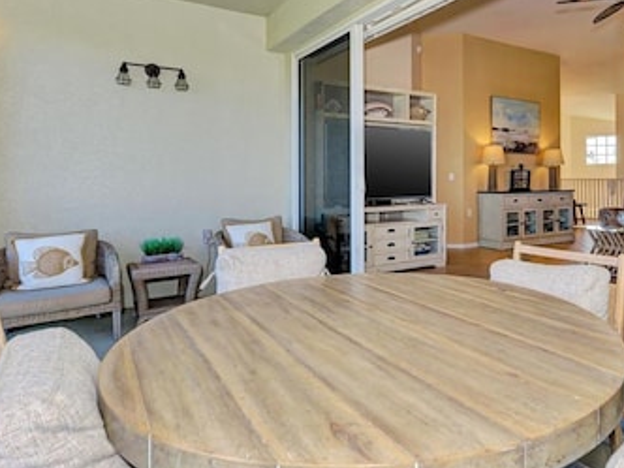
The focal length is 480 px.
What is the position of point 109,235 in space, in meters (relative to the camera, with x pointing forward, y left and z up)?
(4.68, 1.72, 0.02)

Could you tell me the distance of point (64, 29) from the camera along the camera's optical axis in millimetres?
4342

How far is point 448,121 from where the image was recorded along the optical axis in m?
6.63

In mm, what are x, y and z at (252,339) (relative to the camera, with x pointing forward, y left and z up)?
(1337, 137, -264)

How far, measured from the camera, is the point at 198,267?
3993mm

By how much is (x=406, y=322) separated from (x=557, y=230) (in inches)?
276

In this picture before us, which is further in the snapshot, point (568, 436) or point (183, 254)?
point (183, 254)

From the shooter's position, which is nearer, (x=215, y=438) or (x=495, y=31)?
(x=215, y=438)

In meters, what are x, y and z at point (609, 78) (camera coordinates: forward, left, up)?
(8.07, -5.68, 2.96)

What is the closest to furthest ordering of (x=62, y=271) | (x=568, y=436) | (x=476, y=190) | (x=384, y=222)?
(x=568, y=436) → (x=62, y=271) → (x=384, y=222) → (x=476, y=190)

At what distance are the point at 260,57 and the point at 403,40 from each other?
230 cm

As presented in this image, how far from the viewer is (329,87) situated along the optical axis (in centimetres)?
446

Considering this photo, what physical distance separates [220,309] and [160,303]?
3115mm

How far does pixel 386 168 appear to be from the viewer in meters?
5.76

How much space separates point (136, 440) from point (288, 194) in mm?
4395

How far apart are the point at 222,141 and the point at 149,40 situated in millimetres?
1124

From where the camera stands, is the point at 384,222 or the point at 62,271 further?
the point at 384,222

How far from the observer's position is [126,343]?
1.38 meters

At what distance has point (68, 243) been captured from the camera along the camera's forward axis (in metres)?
3.90

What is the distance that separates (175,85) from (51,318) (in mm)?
2279

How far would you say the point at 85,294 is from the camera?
3.59 meters

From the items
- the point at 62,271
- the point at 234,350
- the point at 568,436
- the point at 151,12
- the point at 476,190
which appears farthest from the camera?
the point at 476,190

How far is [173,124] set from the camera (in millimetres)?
4791
